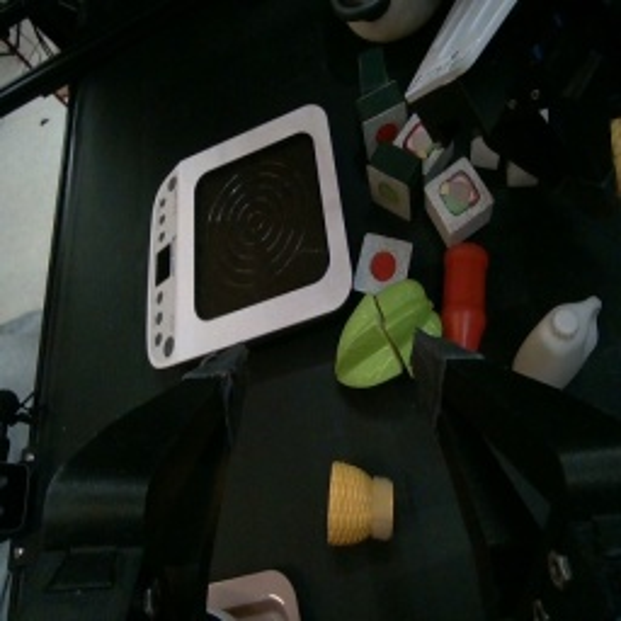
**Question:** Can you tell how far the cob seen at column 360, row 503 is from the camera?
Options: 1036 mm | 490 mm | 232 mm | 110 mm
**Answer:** 232 mm

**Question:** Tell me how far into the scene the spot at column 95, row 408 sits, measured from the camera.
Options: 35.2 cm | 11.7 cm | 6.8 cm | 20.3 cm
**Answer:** 35.2 cm

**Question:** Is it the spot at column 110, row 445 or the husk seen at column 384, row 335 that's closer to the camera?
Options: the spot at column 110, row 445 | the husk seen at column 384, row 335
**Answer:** the spot at column 110, row 445

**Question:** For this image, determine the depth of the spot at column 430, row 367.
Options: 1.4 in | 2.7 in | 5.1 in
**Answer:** 5.1 in

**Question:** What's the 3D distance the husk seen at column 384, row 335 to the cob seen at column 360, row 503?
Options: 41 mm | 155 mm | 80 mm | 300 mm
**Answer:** 80 mm

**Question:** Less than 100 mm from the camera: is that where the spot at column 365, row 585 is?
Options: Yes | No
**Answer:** No

